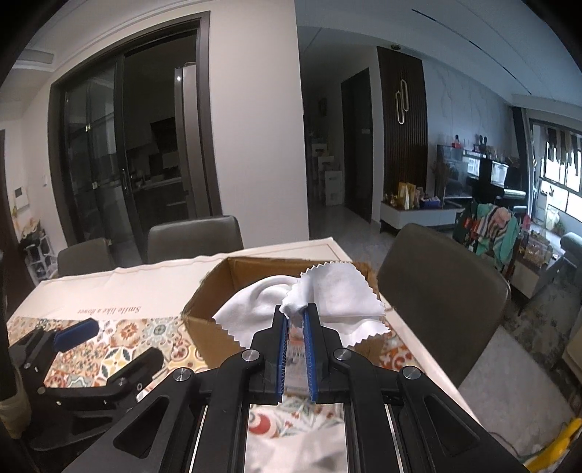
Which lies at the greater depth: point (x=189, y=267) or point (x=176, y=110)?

point (x=176, y=110)

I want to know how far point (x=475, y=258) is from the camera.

0.33m

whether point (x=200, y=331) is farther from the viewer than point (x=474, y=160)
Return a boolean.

false

